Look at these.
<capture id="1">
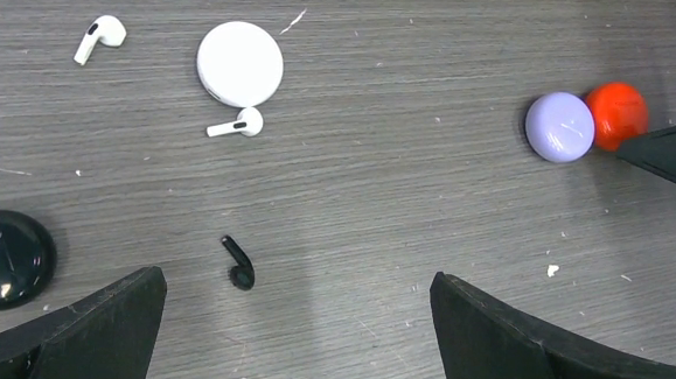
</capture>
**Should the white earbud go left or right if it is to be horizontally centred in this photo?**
right

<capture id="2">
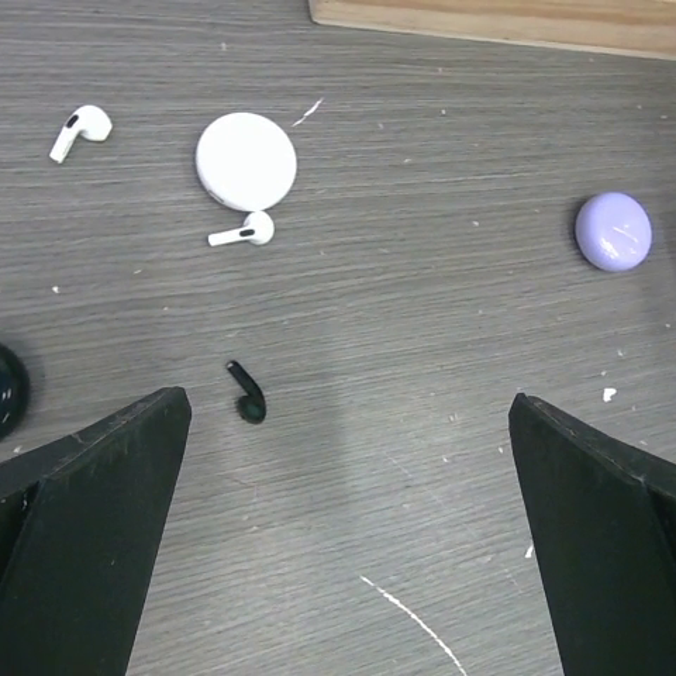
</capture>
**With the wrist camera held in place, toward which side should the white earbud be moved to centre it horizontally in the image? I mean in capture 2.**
right

